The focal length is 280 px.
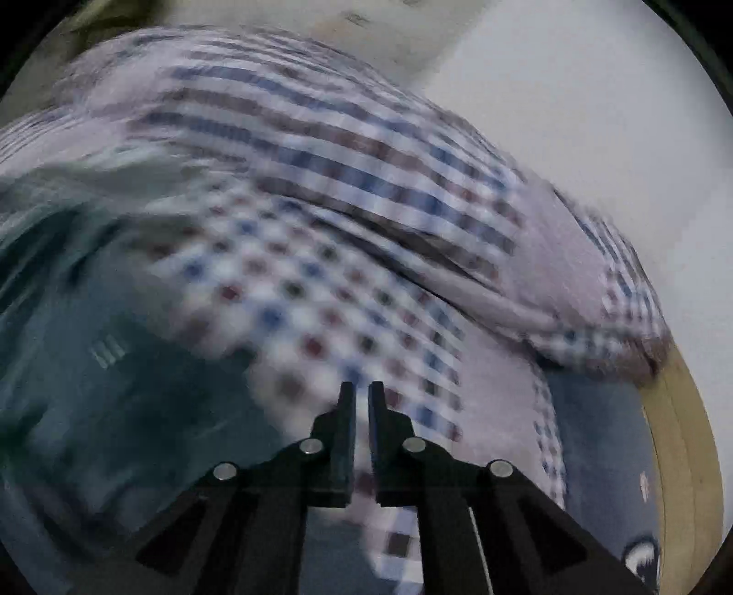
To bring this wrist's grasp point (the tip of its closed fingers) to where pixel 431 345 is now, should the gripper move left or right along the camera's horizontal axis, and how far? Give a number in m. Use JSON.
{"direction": "right", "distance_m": 0.094}

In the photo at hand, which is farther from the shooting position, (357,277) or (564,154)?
(564,154)

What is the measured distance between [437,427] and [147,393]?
0.972 feet

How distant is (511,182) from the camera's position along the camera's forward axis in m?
0.362

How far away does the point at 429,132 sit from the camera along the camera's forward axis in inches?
13.09

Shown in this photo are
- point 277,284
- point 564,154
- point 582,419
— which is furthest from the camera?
point 564,154

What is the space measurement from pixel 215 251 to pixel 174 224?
0.071m

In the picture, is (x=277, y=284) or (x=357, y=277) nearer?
(x=277, y=284)

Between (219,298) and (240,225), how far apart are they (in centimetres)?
11.7

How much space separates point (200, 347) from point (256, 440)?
0.092 metres

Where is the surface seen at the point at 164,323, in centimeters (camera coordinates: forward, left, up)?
(20.7, 17.7, -0.6)

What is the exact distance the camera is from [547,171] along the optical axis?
62.9cm

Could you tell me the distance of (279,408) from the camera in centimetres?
22.0

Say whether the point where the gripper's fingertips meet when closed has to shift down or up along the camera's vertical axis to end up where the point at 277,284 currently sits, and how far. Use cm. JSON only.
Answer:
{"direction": "up", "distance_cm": 7.1}

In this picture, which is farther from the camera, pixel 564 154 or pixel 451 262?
pixel 564 154

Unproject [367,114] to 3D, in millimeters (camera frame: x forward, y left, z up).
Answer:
(312, -7, 277)

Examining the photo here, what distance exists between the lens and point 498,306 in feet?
1.361

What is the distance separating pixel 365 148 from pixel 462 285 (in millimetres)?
238

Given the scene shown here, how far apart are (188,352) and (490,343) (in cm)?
46.8

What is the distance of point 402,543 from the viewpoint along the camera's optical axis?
0.195 m

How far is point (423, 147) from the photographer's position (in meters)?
0.328

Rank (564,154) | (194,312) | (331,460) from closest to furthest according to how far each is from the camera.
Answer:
(331,460)
(194,312)
(564,154)

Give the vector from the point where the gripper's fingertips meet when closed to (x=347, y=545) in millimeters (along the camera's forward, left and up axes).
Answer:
(47, 13, -152)

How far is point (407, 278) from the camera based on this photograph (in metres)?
0.417

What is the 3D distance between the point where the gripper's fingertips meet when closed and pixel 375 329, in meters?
0.207

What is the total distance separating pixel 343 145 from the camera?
32.1 centimetres

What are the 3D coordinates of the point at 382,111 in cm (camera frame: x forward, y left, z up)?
(31.6, -2.8, 28.6)
